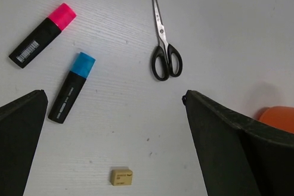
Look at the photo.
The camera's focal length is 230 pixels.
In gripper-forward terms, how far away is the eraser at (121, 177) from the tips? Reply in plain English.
1.8 cm forward.
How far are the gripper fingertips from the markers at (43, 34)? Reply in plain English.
About 19.9 cm straight-line.
